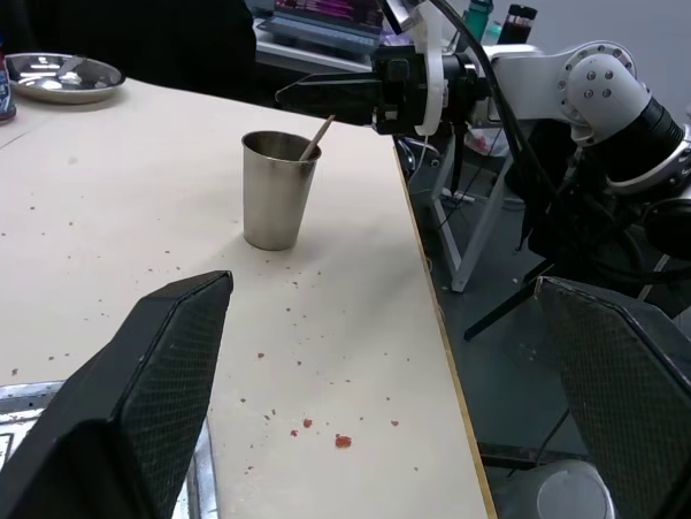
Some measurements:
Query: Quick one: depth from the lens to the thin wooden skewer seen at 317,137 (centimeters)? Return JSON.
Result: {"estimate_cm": 35.9}
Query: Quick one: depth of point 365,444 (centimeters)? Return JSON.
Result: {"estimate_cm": 25.2}
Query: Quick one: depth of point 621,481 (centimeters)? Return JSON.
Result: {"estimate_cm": 7.1}
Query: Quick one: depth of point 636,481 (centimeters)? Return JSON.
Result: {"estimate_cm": 6.7}
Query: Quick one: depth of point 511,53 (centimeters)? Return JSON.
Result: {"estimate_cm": 32.7}
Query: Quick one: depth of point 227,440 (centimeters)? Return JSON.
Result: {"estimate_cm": 23.4}
